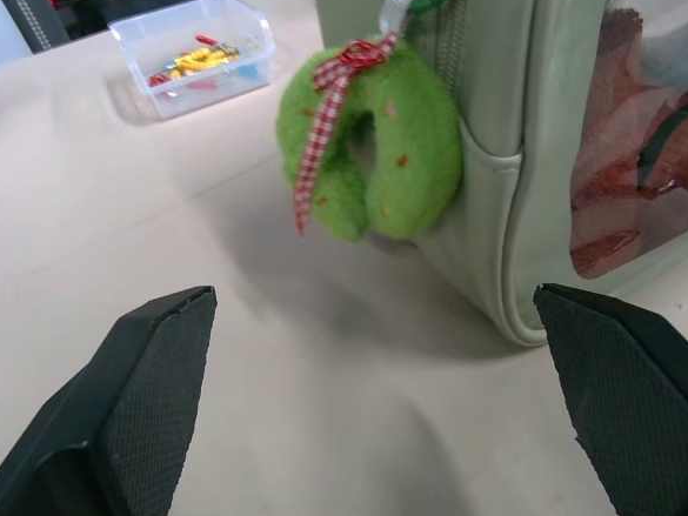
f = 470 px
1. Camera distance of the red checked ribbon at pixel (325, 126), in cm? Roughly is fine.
Roughly 13 centimeters
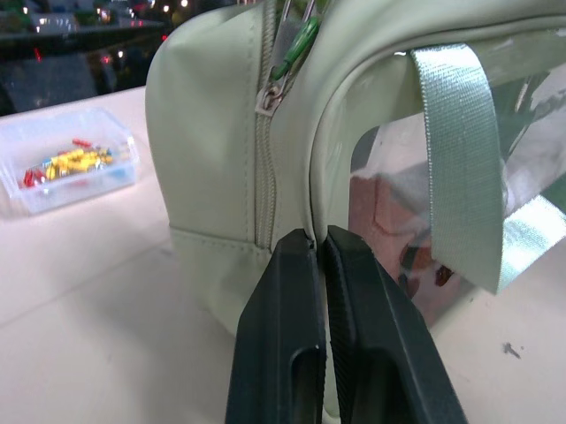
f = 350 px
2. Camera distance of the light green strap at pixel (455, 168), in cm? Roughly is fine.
Roughly 10 centimeters
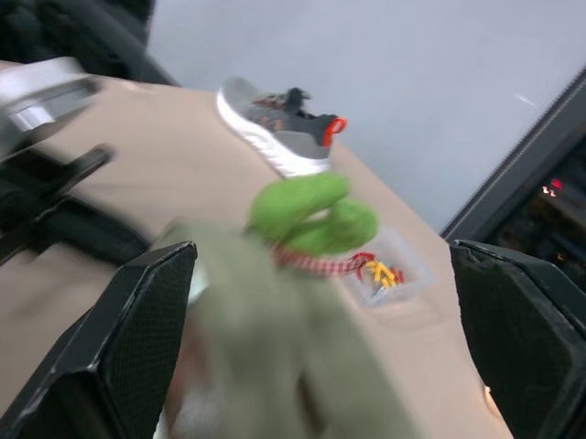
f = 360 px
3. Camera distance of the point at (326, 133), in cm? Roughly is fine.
Roughly 56 centimeters
